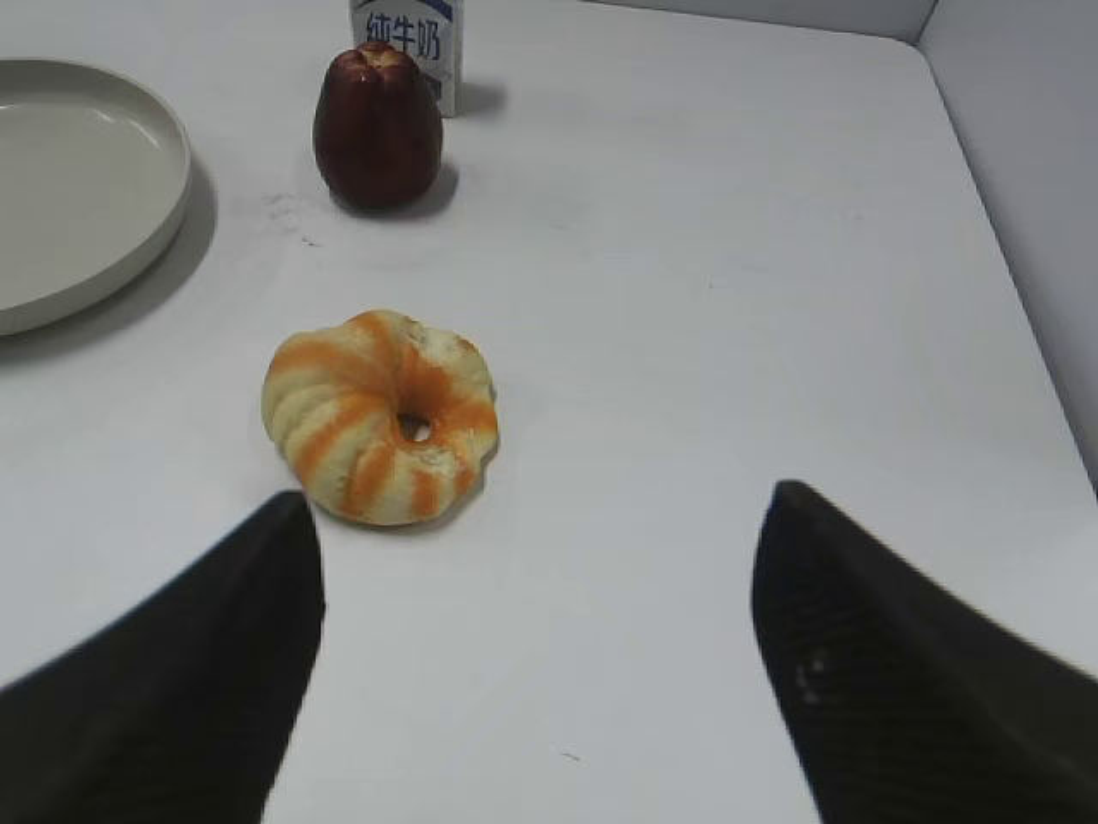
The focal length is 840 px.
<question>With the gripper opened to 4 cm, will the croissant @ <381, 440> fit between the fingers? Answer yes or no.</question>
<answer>No</answer>
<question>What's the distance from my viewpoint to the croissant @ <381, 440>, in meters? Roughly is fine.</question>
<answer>0.35</answer>
